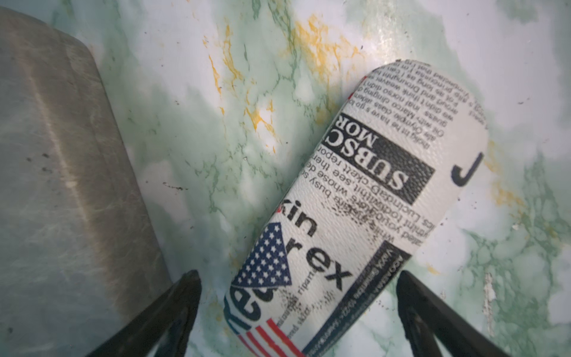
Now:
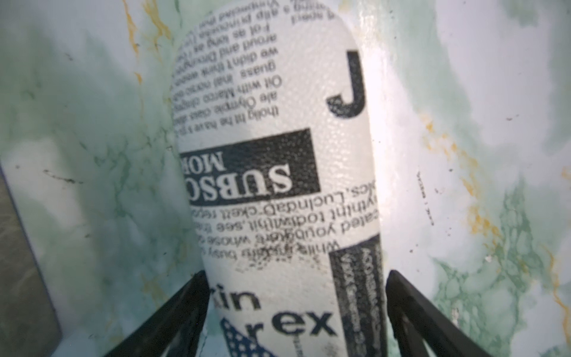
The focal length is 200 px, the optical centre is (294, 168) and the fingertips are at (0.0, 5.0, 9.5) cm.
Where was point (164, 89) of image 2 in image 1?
[239, 116]
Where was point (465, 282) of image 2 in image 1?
[495, 249]
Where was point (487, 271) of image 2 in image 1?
[516, 238]
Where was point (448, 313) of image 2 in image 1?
[481, 279]
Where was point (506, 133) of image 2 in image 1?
[519, 115]
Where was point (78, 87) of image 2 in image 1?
[183, 123]
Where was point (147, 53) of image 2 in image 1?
[227, 92]
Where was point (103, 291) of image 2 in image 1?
[203, 267]
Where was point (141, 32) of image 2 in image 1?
[222, 78]
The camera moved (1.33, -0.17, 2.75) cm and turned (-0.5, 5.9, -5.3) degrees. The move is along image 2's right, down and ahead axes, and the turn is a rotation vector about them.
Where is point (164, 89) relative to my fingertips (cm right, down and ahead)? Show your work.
In image 1: (239, 116)
Lens distortion: small
Without the rotation = (239, 116) rotated by (0.5, -5.9, 5.3) degrees = (221, 106)
Parallax in x = 221 - 164 = 57 px
Pixels from centre = 221 - 294 = -73 px
Depth = (focal length * move right - pixels from centre * move ahead) / parallax = (200 * 1.33 - (-73) * 2.75) / 57 = (266 - (-200.75)) / 57 = 466.75 / 57 = 8.2 cm
Right of the camera ≈ -5.4 cm
Down from the camera ≈ -3.0 cm
Offset = (right, down, depth) - fingertips = (-5.4, -3.0, 8.2) - (0.0, 5.0, 9.5) = (-5.4, -8.0, -1.3) cm
If I closed now, would that point be between the fingertips? no
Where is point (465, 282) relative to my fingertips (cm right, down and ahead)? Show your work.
In image 1: (495, 249)
Lens distortion: small
Without the rotation = (495, 249) rotated by (0.5, -5.9, 5.3) degrees = (450, 256)
Parallax in y = 256 - 282 = -26 px
Pixels from centre = 256 - 168 = 88 px
Depth = (focal length * move down - pixels from centre * move ahead) / parallax = (200 * (-0.17) - 88 * 2.75) / (-26) = (-34 - 242) / (-26) = -276 / (-26) = 10.6 cm
Right of the camera ≈ 9.0 cm
Down from the camera ≈ 5.7 cm
Offset = (right, down, depth) - fingertips = (9.0, 5.7, 10.6) - (0.0, 5.0, 9.5) = (9.0, 0.7, 1.1) cm
If I closed now, would that point be between the fingertips? no
